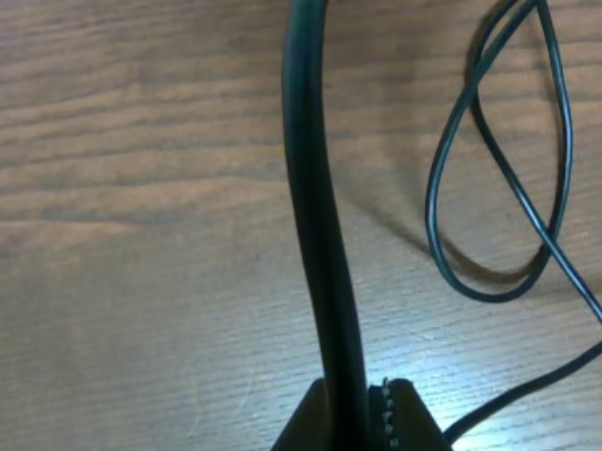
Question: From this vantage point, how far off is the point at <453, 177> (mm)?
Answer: ~260 millimeters

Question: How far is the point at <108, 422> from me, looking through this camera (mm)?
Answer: ~278 millimeters

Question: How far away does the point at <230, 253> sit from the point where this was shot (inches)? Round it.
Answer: ~11 inches

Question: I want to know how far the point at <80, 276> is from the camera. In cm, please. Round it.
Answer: ~28 centimeters

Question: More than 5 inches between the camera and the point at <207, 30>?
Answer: yes

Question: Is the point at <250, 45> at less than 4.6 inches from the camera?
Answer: no

